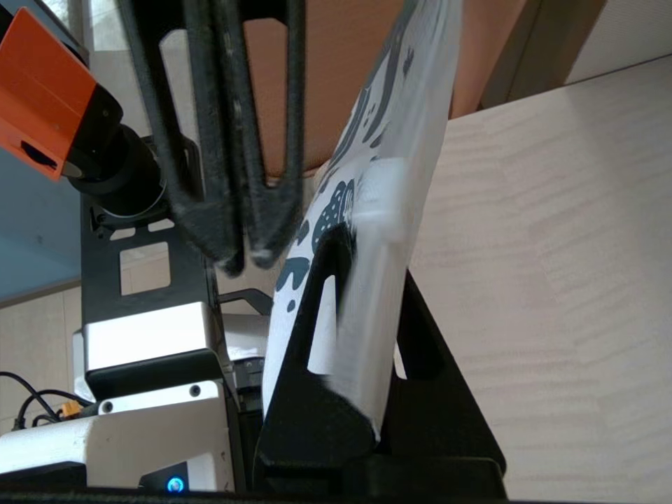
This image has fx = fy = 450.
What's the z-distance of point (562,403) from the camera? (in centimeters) The camera is 26.9 cm from point (562,403).
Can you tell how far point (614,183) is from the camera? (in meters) Its depth is about 0.304 m.
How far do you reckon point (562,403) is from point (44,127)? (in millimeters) approx 422 mm
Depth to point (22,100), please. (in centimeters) Roughly 32.8 cm.
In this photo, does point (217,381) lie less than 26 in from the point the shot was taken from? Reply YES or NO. YES
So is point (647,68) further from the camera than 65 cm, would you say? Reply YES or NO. NO
